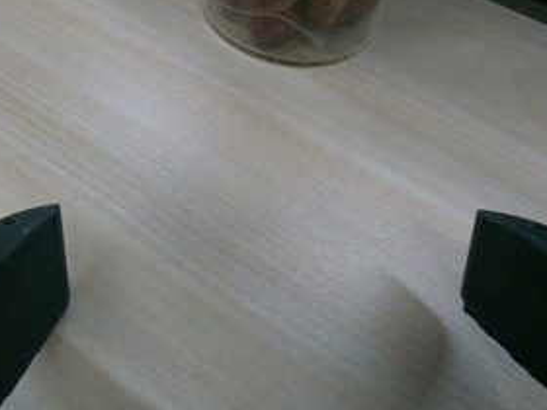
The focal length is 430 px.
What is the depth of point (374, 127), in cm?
12.9
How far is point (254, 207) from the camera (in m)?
0.113
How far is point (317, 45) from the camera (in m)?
0.133
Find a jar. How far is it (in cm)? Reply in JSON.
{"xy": [292, 8], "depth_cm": 12.3}
